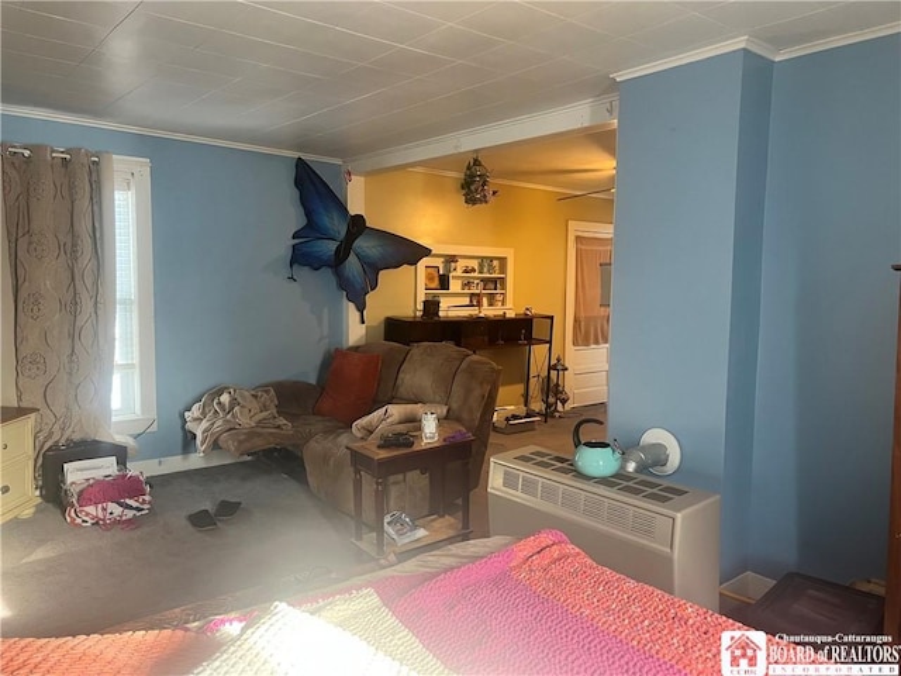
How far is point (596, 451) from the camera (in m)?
2.633
